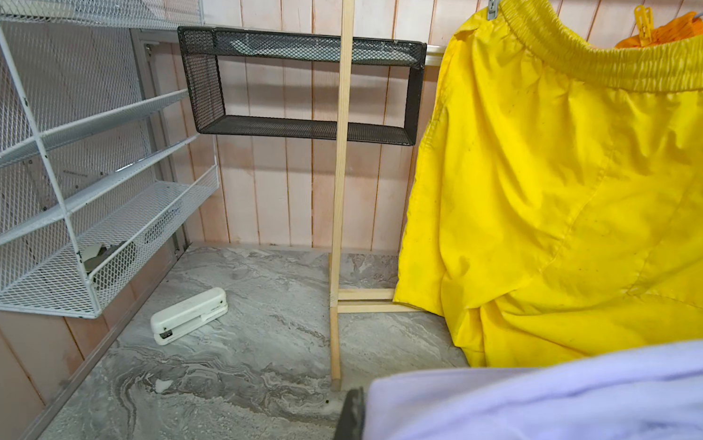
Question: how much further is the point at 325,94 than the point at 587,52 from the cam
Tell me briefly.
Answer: My estimate is 24.0 cm.

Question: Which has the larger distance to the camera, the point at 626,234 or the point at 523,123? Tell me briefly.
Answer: That's the point at 523,123.

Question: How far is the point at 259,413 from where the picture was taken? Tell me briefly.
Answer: Its depth is about 39.0 cm.

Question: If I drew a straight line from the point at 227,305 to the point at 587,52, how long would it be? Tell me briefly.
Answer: Around 58.9 cm, point to point.

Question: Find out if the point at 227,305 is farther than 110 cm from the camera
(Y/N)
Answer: N

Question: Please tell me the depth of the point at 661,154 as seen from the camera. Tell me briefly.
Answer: I'd say 32.1 cm.

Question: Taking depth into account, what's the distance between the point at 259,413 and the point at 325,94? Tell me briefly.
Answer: Roughly 47.0 cm.

